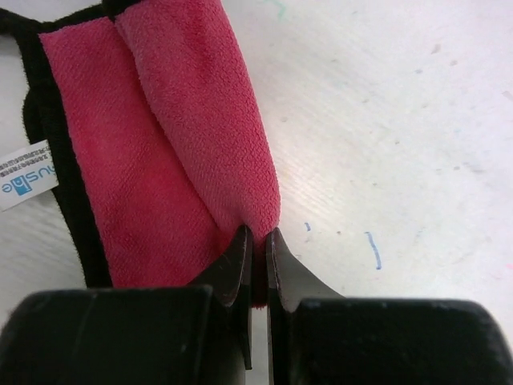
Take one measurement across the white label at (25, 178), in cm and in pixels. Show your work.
Real size ≈ 2.2 cm
Edges: (14, 152), (33, 196)
Size in the image = sqrt((33 - 14)^2 + (196 - 152)^2) = 48 px
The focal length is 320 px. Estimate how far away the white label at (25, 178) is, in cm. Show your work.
Distance from the camera = focal length * real size / size in the image = 320 * 2.2 / 48 = 14.7 cm
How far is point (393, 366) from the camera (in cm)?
2.9
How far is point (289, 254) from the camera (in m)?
0.108
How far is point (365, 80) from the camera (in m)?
0.188
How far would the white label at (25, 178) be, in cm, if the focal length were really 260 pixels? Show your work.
Distance from the camera = focal length * real size / size in the image = 260 * 2.2 / 48 = 11.9 cm
